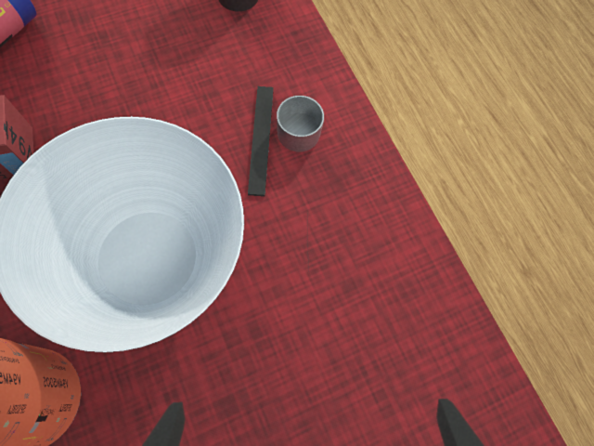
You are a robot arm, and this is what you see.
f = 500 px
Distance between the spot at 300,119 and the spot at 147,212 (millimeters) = 147
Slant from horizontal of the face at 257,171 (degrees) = 0
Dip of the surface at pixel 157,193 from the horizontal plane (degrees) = 55
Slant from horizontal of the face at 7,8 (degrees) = 71
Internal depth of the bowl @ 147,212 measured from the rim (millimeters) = 72
